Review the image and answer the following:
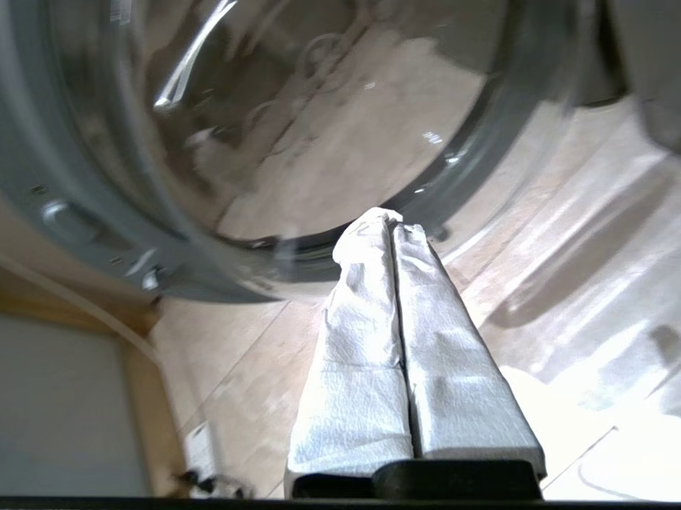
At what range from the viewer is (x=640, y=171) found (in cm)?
72.1

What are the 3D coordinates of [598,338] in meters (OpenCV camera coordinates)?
(0.387, 0.127, 0.685)

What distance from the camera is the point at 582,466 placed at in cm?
65.1

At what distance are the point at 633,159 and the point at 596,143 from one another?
0.070 m

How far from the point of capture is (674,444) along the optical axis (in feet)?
1.927

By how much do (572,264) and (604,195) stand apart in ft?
0.410

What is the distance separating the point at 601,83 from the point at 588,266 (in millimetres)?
316

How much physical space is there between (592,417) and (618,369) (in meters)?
0.080

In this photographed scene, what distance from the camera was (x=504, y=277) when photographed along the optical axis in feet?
2.669

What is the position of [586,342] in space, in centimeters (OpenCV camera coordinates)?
(37.4, 13.4, 69.3)

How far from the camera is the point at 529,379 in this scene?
73.6cm

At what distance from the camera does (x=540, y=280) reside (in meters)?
0.770

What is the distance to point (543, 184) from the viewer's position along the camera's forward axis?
0.817 m

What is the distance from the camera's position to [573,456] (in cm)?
66.3

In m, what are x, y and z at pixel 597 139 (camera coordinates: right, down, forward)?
(0.439, -0.197, 0.783)

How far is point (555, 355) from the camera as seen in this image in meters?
0.719
